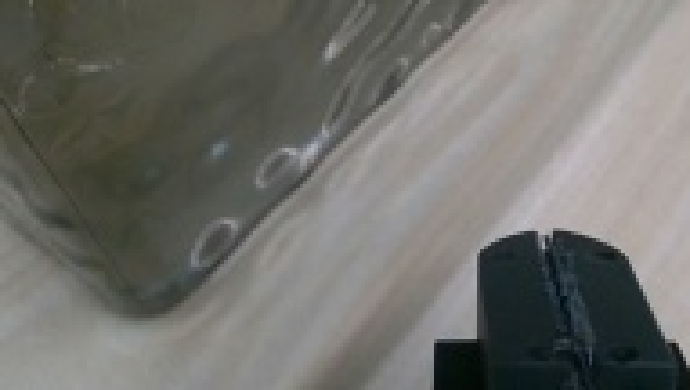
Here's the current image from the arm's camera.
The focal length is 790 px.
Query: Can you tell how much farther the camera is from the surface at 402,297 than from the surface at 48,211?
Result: Roughly 3.0 centimetres.
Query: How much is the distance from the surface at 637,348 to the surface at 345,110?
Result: Roughly 7.9 centimetres.
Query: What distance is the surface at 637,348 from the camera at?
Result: Roughly 7.5 centimetres.
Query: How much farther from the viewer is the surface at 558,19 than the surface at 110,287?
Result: Roughly 4.1 centimetres.
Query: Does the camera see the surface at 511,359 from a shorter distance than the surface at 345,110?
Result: Yes.
